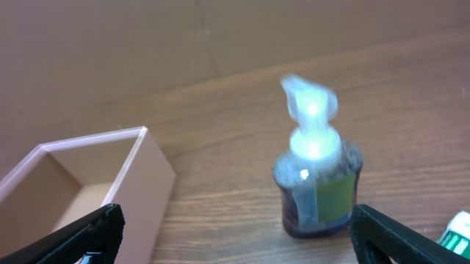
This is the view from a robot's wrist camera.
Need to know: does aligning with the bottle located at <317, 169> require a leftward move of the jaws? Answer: nope
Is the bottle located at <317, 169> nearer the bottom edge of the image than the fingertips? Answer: Nope.
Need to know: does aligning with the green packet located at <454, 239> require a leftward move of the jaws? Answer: nope
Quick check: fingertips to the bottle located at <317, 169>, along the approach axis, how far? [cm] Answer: Depth-wise, along the approach, the bottle located at <317, 169> lies in front of the fingers by 9.5 cm.
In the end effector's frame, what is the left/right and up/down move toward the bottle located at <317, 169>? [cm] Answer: Aligning the claw with the bottle located at <317, 169> in the gripper frame takes 7.0 cm right and 4.0 cm down.
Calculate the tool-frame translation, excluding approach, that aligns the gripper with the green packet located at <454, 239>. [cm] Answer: The in-plane displacement from the gripper axis to the green packet located at <454, 239> amounts to 19.2 cm right and 10.0 cm down.
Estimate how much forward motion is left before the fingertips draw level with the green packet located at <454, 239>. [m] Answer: Only counting the approach direction, the green packet located at <454, 239> is forward of the fingertip plane by 0.078 m.
